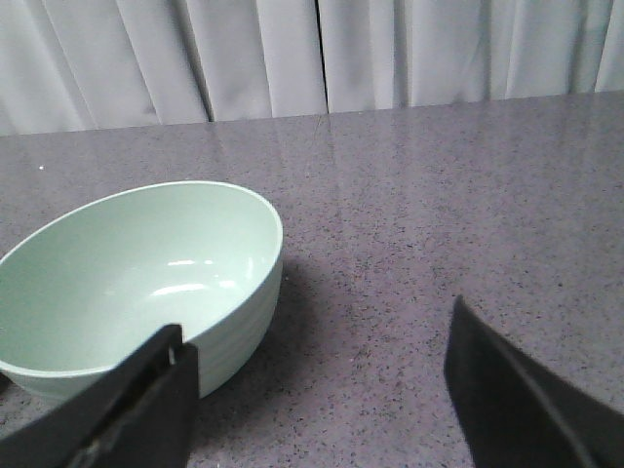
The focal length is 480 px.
quick check: the bowl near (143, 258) left or right of the tool tip
Answer:
That's left.
Still short of the bowl after the jaws advance 10 cm straight ahead?
Answer:
yes
